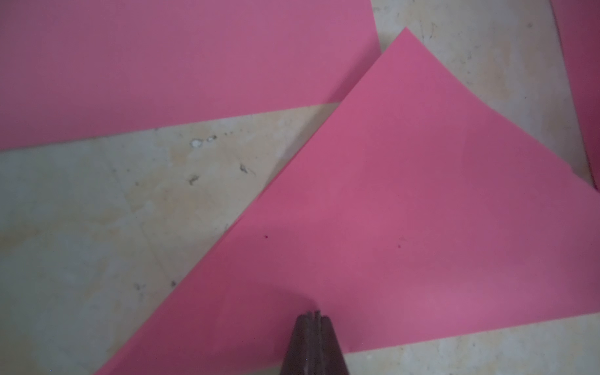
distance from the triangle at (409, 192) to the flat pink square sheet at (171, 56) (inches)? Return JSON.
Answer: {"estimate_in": 4.4}
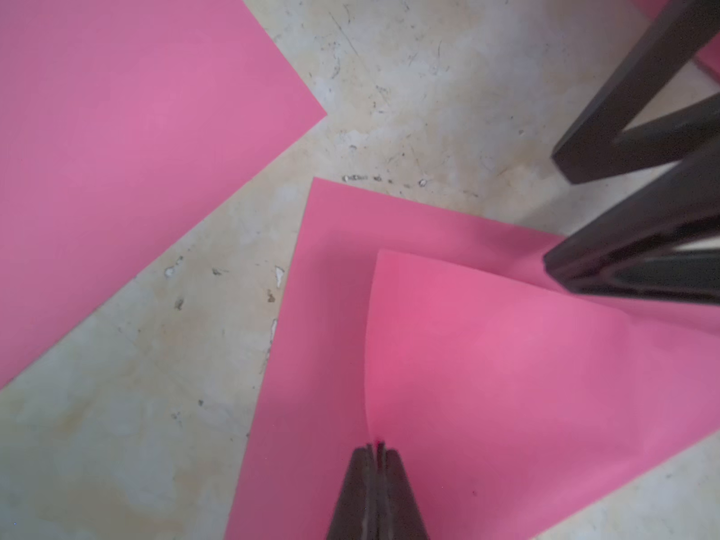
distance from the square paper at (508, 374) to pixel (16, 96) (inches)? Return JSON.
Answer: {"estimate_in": 9.0}
